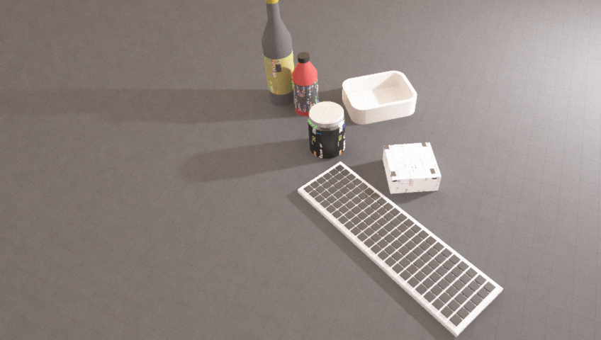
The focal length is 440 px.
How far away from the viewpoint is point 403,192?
969mm

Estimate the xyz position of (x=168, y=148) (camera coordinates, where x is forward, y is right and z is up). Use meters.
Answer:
(1.121, -0.339, 0.055)

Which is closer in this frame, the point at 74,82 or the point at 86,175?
the point at 86,175

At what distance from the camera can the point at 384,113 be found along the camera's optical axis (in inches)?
44.20

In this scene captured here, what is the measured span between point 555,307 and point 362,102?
662 mm

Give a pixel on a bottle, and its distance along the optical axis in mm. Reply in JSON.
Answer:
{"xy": [278, 57], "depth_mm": 1094}

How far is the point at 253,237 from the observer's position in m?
0.92

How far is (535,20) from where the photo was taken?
142.8 cm

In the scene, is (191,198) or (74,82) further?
(74,82)

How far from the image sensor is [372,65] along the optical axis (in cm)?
131.3

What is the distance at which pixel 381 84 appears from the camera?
1.22 meters

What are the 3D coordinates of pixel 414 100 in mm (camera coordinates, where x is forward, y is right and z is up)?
(1122, 294, 177)

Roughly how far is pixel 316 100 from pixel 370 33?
1.424 feet

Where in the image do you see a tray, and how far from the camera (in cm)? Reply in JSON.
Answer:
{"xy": [378, 95], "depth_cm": 120.9}

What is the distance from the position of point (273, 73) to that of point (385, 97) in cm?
31.5

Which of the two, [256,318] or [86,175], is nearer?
[256,318]

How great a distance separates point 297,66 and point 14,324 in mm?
805

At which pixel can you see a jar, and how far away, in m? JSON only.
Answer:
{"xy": [327, 129], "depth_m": 0.985}

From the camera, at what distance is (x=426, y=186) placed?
0.96 metres

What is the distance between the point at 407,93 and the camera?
117.5 centimetres
